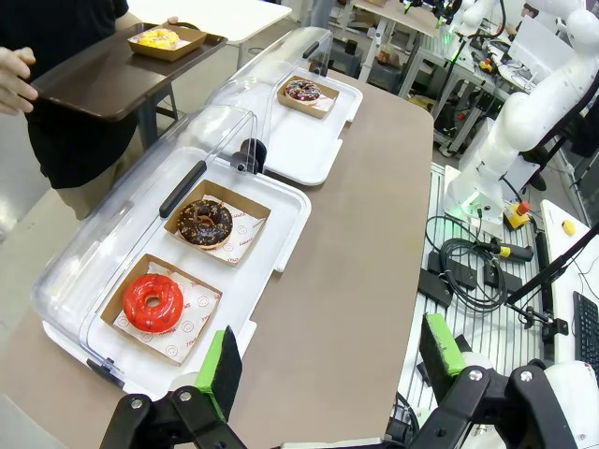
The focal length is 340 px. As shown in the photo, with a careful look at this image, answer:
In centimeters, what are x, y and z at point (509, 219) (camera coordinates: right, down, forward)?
(70.2, -3.1, 98.0)

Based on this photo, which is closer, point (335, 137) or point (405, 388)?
point (405, 388)

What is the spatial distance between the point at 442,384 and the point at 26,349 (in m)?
0.570

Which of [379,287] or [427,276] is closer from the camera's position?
[379,287]

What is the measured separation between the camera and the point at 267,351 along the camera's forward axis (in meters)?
0.488

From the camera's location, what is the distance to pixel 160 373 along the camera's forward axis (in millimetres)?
417

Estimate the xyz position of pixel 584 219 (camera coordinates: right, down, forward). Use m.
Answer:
(2.679, -0.086, 2.372)

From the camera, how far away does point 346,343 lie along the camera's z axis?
0.520 m

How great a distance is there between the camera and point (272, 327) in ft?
1.678

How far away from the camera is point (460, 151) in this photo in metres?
2.598

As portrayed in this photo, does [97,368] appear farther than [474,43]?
No

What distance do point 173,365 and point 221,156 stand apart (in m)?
0.405

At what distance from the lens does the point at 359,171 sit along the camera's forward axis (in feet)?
2.505

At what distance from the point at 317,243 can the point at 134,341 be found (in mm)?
358

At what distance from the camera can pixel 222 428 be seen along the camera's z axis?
0.079 metres

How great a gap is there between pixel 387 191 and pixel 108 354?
0.637 meters

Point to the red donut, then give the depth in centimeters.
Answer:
(152, 301), 47.0 centimeters

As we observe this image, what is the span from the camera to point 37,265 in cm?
129.8
